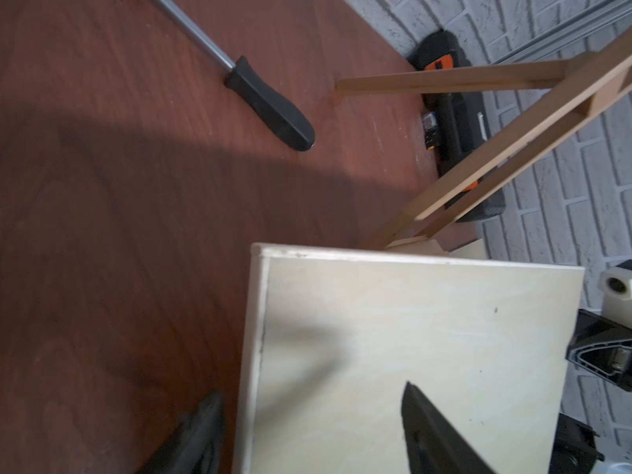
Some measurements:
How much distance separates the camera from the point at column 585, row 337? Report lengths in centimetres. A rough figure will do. Approx. 34 centimeters
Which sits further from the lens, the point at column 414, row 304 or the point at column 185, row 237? The point at column 185, row 237
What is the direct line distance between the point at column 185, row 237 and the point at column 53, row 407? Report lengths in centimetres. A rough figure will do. Approx. 9 centimeters
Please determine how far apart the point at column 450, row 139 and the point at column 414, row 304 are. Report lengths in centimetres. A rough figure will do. Approx. 53 centimeters
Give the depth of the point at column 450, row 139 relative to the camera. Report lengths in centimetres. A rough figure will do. Approx. 56 centimeters
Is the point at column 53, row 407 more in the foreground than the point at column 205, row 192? Yep
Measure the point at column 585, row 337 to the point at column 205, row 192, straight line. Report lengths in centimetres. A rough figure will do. Approx. 48 centimeters
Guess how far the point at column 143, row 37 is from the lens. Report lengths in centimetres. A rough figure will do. Approx. 17 centimeters
